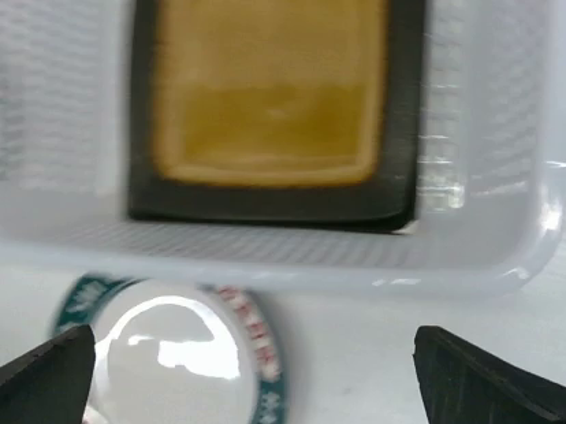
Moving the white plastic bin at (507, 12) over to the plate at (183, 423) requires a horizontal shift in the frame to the left.
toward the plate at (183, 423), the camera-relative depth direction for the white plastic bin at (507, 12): farther
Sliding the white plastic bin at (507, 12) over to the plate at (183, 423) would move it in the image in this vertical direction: down.
